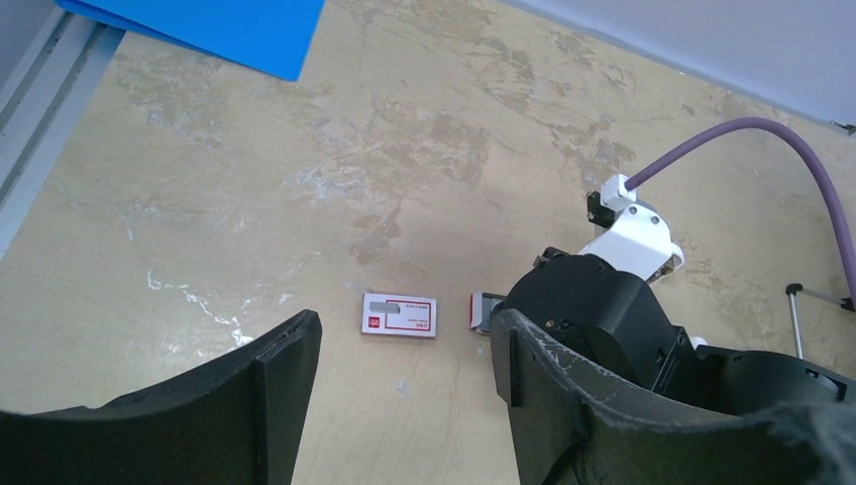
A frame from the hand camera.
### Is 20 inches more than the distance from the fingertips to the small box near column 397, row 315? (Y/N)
Y.

